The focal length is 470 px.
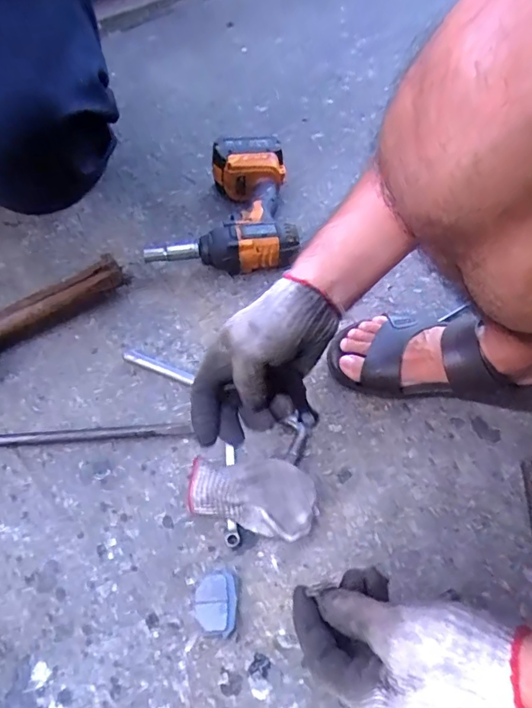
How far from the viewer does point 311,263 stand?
0.37m

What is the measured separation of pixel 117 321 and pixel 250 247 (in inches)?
7.88

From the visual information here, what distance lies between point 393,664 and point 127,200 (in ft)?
2.41

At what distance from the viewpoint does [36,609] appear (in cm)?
42.0

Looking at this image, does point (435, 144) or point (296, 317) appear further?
point (296, 317)

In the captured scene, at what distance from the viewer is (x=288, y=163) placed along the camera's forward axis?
32.95 inches

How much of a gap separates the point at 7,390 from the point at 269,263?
1.197 ft

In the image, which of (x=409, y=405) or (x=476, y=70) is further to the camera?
(x=409, y=405)

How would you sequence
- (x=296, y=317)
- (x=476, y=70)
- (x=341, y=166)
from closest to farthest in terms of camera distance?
(x=476, y=70)
(x=296, y=317)
(x=341, y=166)

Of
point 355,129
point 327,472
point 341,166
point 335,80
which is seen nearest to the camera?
point 327,472

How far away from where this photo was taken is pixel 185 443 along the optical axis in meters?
0.51

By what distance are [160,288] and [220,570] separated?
1.257ft

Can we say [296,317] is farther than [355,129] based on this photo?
No

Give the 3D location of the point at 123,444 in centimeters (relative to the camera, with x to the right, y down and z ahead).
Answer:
(-15.3, 9.7, 51.1)

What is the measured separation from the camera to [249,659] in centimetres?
40.2

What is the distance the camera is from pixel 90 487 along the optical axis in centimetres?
48.5

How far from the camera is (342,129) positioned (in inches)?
37.83

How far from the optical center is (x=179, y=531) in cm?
45.9

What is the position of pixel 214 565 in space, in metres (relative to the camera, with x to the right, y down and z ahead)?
(-0.048, 0.196, 0.444)

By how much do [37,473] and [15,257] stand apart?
36.2 centimetres

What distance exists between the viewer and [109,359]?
1.925ft

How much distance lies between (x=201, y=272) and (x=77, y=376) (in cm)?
22.5

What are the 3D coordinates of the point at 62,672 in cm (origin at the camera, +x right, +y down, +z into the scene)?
(-16.7, 26.2, 39.3)
